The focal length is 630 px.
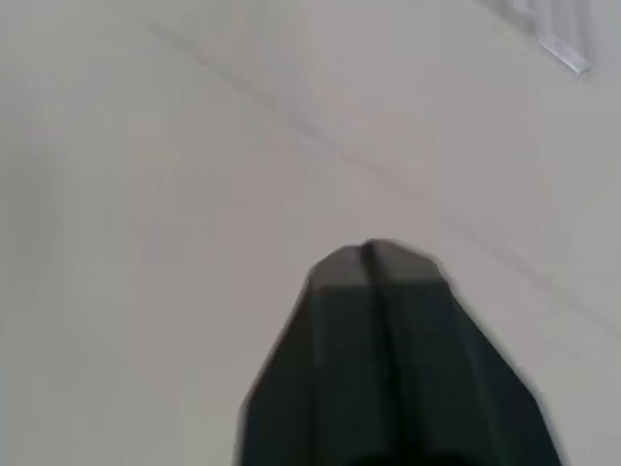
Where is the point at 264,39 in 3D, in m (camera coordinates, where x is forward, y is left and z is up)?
(0.287, 0.021, 0.088)

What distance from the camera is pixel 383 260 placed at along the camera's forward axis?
8.0 centimetres

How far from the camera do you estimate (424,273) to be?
7.6cm

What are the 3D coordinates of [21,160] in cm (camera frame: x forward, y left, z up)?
(18.9, 8.6, 2.1)

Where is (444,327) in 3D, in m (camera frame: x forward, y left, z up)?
(0.069, -0.015, -0.010)

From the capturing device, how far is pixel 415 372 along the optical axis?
63 millimetres

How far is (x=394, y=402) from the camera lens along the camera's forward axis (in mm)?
62

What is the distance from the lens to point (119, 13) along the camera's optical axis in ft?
0.811

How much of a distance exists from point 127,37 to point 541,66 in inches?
11.41

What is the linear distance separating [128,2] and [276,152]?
0.085 m

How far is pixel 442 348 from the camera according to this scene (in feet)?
0.217

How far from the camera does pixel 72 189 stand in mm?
193

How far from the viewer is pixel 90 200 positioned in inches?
7.64

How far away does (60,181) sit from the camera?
19.2 centimetres
